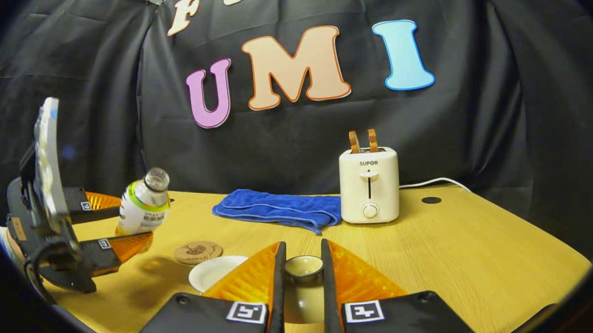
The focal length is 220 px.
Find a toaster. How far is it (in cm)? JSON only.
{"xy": [370, 184], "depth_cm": 41.4}
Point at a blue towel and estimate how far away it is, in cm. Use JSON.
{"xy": [277, 209], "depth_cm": 51.2}
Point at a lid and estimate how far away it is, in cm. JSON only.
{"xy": [303, 270], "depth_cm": 11.4}
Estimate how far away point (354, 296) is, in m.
0.07
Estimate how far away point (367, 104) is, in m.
0.70
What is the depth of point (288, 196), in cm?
58.1
